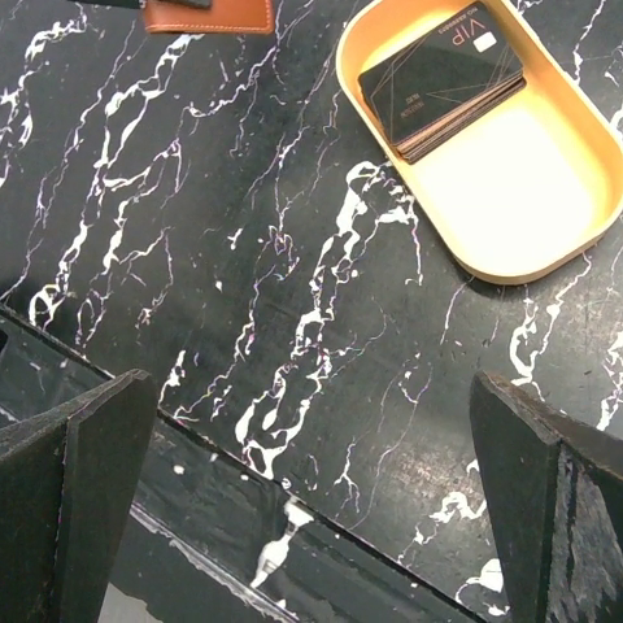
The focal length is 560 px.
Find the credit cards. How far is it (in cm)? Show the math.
Location: (443, 78)
Edge pixels: (380, 122), (504, 43)
Apparent size = sqrt((504 - 380)**2 + (122 - 43)**2) = 147 px
Real size ~ 8.3 cm
Depth = focal length * real size / apparent size = 560 * 8.3 / 147 = 31.6 cm
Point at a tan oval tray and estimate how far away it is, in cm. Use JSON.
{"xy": [566, 253], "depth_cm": 28.6}
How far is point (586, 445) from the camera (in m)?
0.091
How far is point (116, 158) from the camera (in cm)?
43.4
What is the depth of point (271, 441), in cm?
37.0
